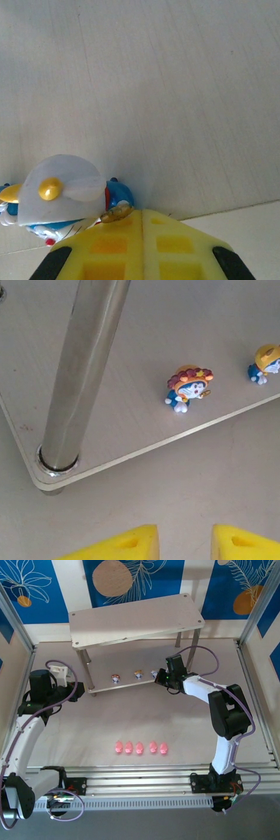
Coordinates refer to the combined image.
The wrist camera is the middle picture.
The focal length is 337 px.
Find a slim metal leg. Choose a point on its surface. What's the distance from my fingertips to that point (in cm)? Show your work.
Where the fingertips would meet: at (185, 541), depth ≈ 9.4 cm
Slim metal leg: at (90, 341), depth ≈ 12.9 cm
Forward = object depth − fingertip depth = 12.9 − 9.4 = 3.5 cm
Right of the fingertips ≈ -3.6 cm
Down from the fingertips ≈ -6.4 cm
Straight-line distance = √(forward² + right² + down²) = √(3.5² + (-3.6)² + (-6.4)²) = 8.1 cm
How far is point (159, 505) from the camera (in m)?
0.323
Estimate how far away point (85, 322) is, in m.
0.123
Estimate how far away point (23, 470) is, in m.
0.289
